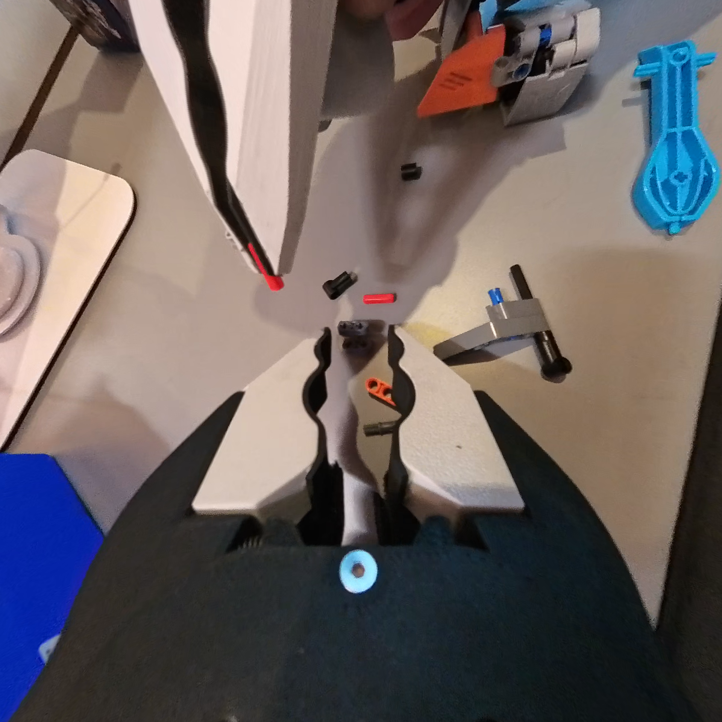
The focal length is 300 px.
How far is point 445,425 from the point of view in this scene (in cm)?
8.1

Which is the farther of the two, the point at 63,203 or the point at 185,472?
the point at 63,203

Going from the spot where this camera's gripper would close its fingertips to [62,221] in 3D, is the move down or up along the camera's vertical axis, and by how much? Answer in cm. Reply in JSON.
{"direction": "up", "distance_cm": 9.1}

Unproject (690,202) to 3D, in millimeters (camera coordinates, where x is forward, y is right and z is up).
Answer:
(128, 139, 67)

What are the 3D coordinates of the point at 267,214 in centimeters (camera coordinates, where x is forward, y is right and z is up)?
(7.9, -2.4, 3.8)

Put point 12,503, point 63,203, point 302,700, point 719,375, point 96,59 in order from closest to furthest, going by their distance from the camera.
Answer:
point 302,700, point 719,375, point 12,503, point 63,203, point 96,59

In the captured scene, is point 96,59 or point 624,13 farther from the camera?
point 96,59

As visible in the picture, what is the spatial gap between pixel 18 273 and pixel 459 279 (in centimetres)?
30.9

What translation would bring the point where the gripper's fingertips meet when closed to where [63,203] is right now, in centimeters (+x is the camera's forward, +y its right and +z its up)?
(8.4, -23.2, 10.7)

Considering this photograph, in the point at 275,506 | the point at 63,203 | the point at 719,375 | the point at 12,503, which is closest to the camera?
the point at 275,506

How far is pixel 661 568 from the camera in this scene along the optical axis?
11.4cm

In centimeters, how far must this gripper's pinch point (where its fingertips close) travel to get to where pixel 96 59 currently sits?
36.5

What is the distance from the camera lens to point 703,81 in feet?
0.464

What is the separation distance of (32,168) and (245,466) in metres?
0.362

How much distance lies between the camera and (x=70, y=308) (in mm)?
212

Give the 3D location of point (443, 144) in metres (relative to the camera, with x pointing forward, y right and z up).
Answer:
(0.169, 0.046, 0.121)

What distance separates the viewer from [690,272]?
0.423ft

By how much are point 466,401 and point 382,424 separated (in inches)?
2.46

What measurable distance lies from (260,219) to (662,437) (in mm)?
167

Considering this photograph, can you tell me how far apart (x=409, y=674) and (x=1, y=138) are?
0.488 m

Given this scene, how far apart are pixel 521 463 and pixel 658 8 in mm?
246

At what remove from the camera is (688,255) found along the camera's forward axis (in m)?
0.130

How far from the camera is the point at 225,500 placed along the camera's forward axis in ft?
0.208

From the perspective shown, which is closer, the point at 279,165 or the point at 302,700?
the point at 302,700

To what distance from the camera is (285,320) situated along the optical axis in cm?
17.3

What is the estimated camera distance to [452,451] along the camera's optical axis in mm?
74

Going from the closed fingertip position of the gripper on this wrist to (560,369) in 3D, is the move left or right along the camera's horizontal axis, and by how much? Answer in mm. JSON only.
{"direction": "right", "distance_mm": 83}
